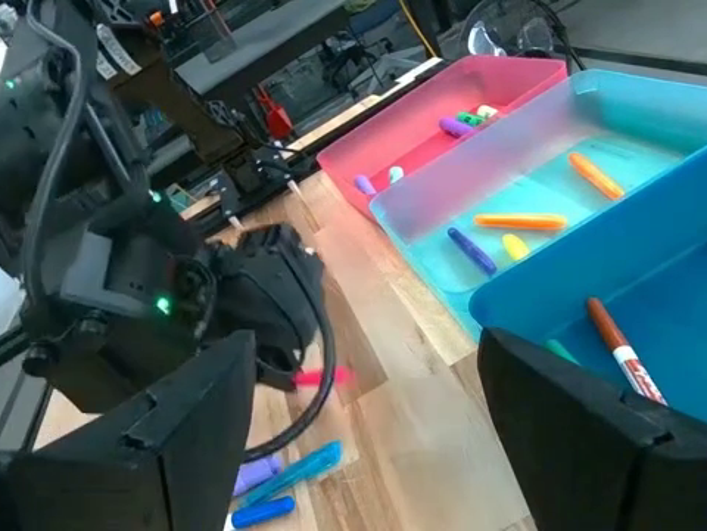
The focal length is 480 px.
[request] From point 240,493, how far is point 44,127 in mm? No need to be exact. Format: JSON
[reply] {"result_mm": 278}
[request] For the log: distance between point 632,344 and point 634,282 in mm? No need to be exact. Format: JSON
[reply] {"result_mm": 54}
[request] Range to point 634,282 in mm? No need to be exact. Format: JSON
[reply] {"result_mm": 343}
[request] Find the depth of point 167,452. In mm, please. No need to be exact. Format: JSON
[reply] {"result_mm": 60}
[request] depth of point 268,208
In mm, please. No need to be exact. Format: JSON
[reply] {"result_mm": 724}
